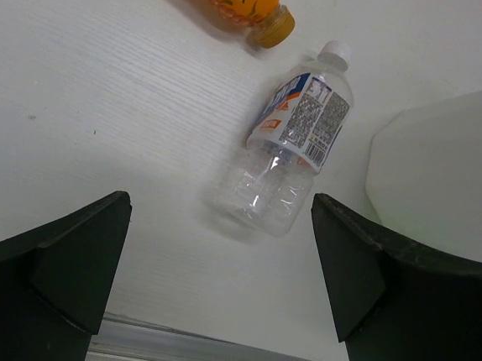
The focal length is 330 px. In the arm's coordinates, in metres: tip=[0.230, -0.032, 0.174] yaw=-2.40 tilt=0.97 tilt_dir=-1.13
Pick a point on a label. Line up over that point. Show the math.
Label: pixel (303, 117)
Spot straight below the gripper: (156, 184)
Gap right in the image: about 0.111 m
Gap up in the image: about 0.058 m
Image right, in the arm's axes = (cos(yaw), sin(yaw)) = (cos(-2.40), sin(-2.40)) = (-0.737, -0.675)
Image up, in the arm's axes = (-sin(yaw), cos(yaw)) = (0.675, -0.737)
Move = gap right * image right + gap up * image up = 0.111 * (-0.737, -0.675) + 0.058 * (0.675, -0.737) = (-0.043, -0.118) m
New position = tip + move = (0.230, -0.032) + (-0.043, -0.118) = (0.187, -0.150) m
Distance to move = sqrt((-0.043)^2 + (-0.118)^2) = 0.126 m
Already lined up (within 0.02 m)? 0.126 >= 0.02, so no
